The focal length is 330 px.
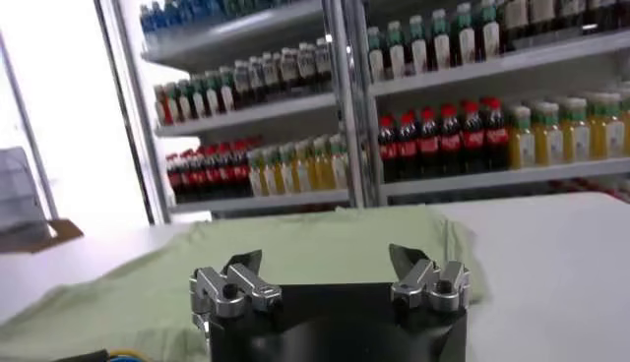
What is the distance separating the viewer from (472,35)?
70.8 cm

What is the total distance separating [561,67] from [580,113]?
0.184 metres

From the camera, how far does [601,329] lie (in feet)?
0.814

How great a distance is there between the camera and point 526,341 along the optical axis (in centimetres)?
24.5

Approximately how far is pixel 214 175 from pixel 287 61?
0.383 m

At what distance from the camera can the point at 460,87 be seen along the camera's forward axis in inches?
33.79

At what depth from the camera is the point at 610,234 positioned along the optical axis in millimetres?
363

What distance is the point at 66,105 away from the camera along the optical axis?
188.0cm

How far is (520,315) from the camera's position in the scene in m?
0.269

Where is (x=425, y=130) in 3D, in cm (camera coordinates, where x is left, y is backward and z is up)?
(-24.8, -75.4, 12.6)

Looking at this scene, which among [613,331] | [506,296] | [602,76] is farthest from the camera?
[602,76]

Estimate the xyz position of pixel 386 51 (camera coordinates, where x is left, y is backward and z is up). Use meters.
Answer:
(-0.160, -0.768, 0.314)

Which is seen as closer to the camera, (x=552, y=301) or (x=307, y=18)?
(x=552, y=301)

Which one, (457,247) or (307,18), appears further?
(307,18)

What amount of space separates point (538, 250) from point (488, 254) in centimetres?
5.4

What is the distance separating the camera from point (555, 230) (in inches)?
15.07

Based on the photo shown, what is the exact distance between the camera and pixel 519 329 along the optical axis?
25.6 centimetres

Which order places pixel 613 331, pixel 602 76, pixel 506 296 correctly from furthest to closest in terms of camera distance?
pixel 602 76
pixel 506 296
pixel 613 331

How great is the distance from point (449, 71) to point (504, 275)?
537 millimetres

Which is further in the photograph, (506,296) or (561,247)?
(561,247)

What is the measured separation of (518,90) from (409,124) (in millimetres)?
338

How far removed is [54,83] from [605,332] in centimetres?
247.1

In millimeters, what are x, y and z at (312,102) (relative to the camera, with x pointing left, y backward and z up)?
(15, -805, 202)
